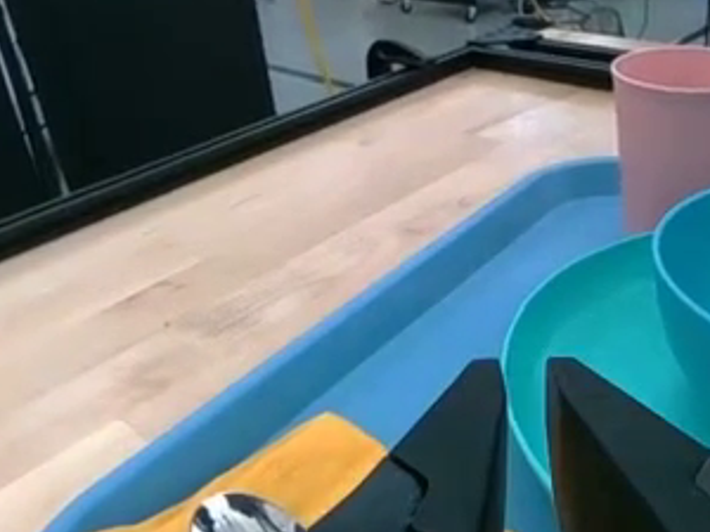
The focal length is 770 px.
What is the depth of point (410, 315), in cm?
41.5
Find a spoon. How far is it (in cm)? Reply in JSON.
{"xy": [240, 526], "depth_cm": 25.8}
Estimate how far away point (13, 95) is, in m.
2.19
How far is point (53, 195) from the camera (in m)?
2.36
